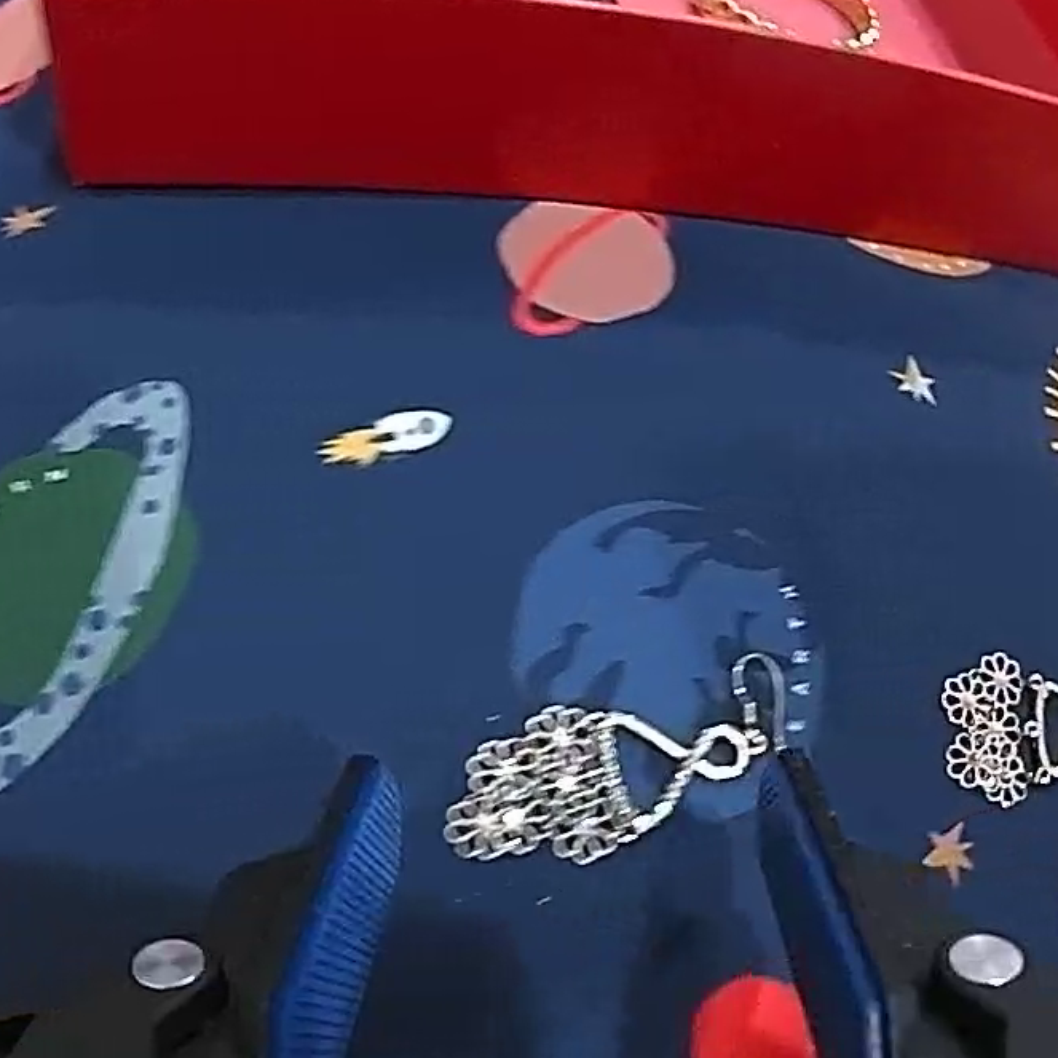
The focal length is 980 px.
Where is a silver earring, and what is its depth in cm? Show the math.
Location: (541, 789)
Endpoints: (591, 709), (653, 828)
Apparent size = √((653 − 591)² + (828 − 709)²) = 134 px
Physical size ≈ 2.0 cm
Depth = focal length × physical size ÷ apparent size = 980 × 2.0 ÷ 134 = 14.6 cm
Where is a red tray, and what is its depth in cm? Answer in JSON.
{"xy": [214, 53], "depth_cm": 15.3}
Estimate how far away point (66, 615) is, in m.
0.136
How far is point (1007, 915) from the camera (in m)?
0.141
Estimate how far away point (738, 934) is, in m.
0.133
